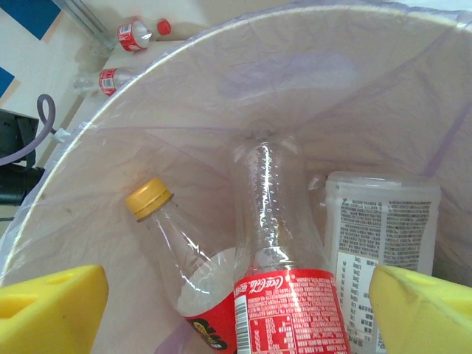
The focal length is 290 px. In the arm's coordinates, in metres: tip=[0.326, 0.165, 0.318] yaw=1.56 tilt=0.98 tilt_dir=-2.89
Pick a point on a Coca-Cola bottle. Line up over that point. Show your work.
Coca-Cola bottle: at (287, 310)
Going straight down, the gripper lands at: (285, 296)
Gap right in the picture ≈ 0.001 m
Gap up in the picture ≈ -0.007 m
Picture right, in the arm's axes = (cos(yaw), sin(yaw)) = (cos(1.56), sin(1.56)) = (0.011, 1.000)
Picture up, in the arm's axes = (-sin(yaw), cos(yaw)) = (-1.000, 0.011)
Move = gap right × picture right + gap up × picture up = 0.001 × (0.011, 1.000) + (-0.007) × (-1.000, 0.011) = (0.007, 0.001) m
Target = tip + move = (0.326, 0.165) + (0.007, 0.001) = (0.333, 0.166) m
Length of the move = √(0.007² + 0.001²) = 0.007 m
Lined up before the move (within 0.02 m)? 0.007 < 0.02, so yes
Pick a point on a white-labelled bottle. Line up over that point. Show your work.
White-labelled bottle: at (380, 228)
Going straight down, the gripper lands at: (285, 296)
Gap right in the picture ≈ 0.055 m
Gap up in the picture ≈ 0.037 m
Picture right, in the arm's axes = (cos(yaw), sin(yaw)) = (cos(1.56), sin(1.56)) = (0.011, 1.000)
Picture up, in the arm's axes = (-sin(yaw), cos(yaw)) = (-1.000, 0.011)
Move = gap right × picture right + gap up × picture up = 0.055 × (0.011, 1.000) + 0.037 × (-1.000, 0.011) = (-0.036, 0.055) m
Target = tip + move = (0.326, 0.165) + (-0.036, 0.055) = (0.290, 0.220) m
Length of the move = √((-0.036)² + 0.055²) = 0.066 m
Lined up before the move (within 0.02 m)? 0.066 ≥ 0.02, so no
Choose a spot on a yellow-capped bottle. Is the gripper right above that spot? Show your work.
Yellow-capped bottle: at (177, 251)
Going straight down, the gripper lands at: (285, 296)
Gap right in the picture ≈ -0.082 m
Gap up in the picture ≈ 0.034 m
Picture right, in the arm's axes = (cos(yaw), sin(yaw)) = (cos(1.56), sin(1.56)) = (0.011, 1.000)
Picture up, in the arm's axes = (-sin(yaw), cos(yaw)) = (-1.000, 0.011)
Move = gap right × picture right + gap up × picture up = -0.082 × (0.011, 1.000) + 0.034 × (-1.000, 0.011) = (-0.035, -0.082) m
Target = tip + move = (0.326, 0.165) + (-0.035, -0.082) = (0.291, 0.083) m
Length of the move = √((-0.035)² + (-0.082)²) = 0.089 m
Lined up (within 0.02 m)? 0.089 ≥ 0.02, so no
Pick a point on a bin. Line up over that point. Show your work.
Bin: at (184, 88)
Going straight down, the gripper lands at: (285, 296)
Gap right in the picture ≈ -0.049 m
Gap up in the picture ≈ 0.125 m
Picture right, in the arm's axes = (cos(yaw), sin(yaw)) = (cos(1.56), sin(1.56)) = (0.011, 1.000)
Picture up, in the arm's axes = (-sin(yaw), cos(yaw)) = (-1.000, 0.011)
Move = gap right × picture right + gap up × picture up = -0.049 × (0.011, 1.000) + 0.125 × (-1.000, 0.011) = (-0.126, -0.048) m
Target = tip + move = (0.326, 0.165) + (-0.126, -0.048) = (0.200, 0.117) m
Length of the move = √((-0.126)² + (-0.048)²) = 0.135 m
Lined up before the move (within 0.02 m)? 0.135 ≥ 0.02, so no
